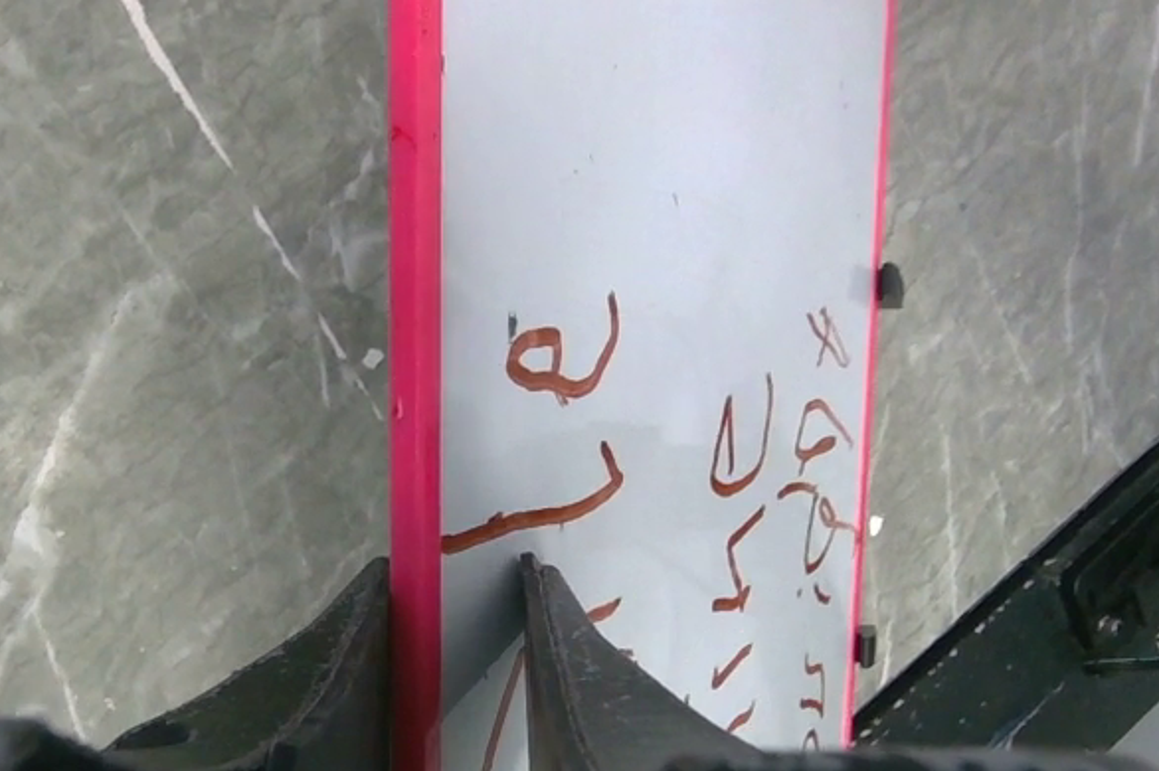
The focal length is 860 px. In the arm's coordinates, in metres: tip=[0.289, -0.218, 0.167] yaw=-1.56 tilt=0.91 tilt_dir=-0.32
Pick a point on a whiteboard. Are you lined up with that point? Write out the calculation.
Whiteboard: pixel (665, 127)
Where the gripper would land if lowered straight down: (469, 579)
Gap right in the image ≈ 0.046 m
Gap up in the image ≈ 0.089 m
Image right, in the arm's axes = (cos(yaw), sin(yaw)) = (cos(-1.56), sin(-1.56)) = (0.011, -1.000)
Image up, in the arm's axes = (-sin(yaw), cos(yaw)) = (1.000, 0.011)
Move = gap right * image right + gap up * image up = 0.046 * (0.011, -1.000) + 0.089 * (1.000, 0.011) = (0.090, -0.045) m
New position = tip + move = (0.289, -0.218) + (0.090, -0.045) = (0.379, -0.263) m
Distance to move = sqrt(0.090^2 + (-0.045)^2) = 0.101 m
Lined up (within 0.02 m)? 0.101 >= 0.02, so no
